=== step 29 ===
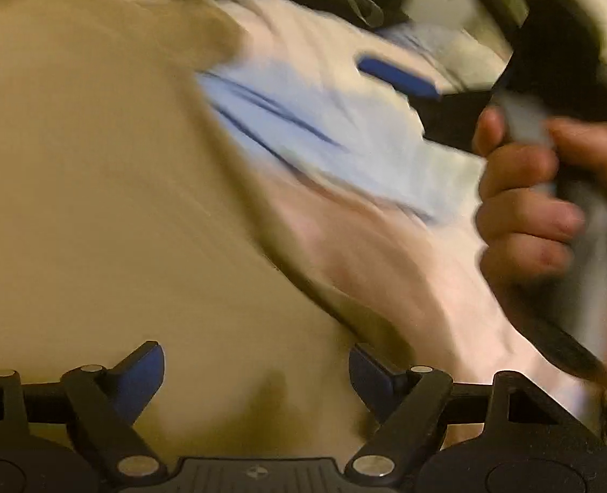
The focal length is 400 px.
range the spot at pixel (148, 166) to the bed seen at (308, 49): 37.8 centimetres
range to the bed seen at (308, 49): 53.2 centimetres
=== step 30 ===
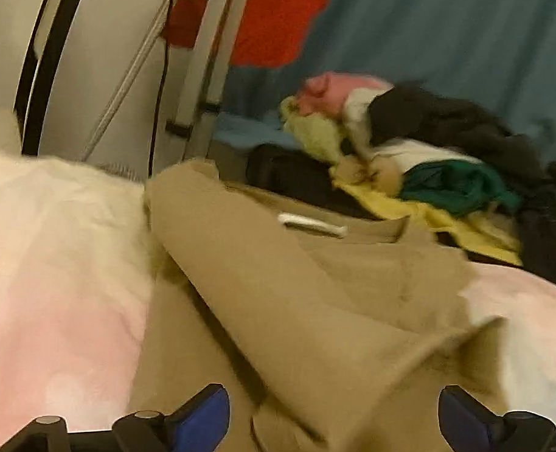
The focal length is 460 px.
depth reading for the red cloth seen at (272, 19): 86.2 centimetres
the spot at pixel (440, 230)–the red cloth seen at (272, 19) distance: 56.4 centimetres
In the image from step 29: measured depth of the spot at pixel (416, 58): 83.7 centimetres
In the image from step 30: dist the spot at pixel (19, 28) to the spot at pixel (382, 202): 125.3 centimetres
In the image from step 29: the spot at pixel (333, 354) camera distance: 22.8 centimetres
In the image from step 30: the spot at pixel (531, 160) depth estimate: 96.7 centimetres
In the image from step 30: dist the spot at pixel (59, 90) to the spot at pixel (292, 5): 85.7 centimetres
